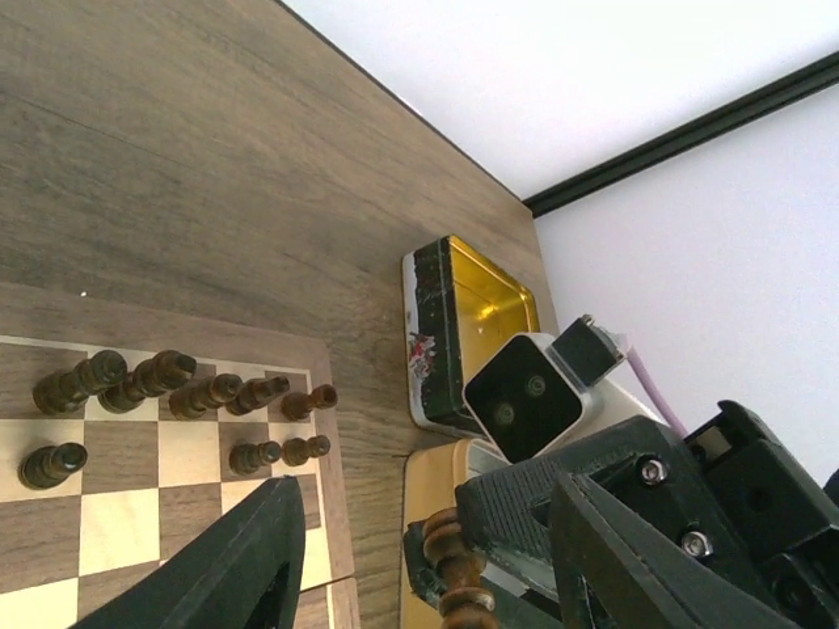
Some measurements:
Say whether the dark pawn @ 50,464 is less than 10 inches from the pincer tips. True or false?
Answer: true
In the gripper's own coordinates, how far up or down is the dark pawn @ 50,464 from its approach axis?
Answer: 2.0 inches down
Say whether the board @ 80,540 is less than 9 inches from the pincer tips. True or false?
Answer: true
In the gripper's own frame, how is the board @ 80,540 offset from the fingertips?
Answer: 5.3 inches left, 3.5 inches down, 2.8 inches forward
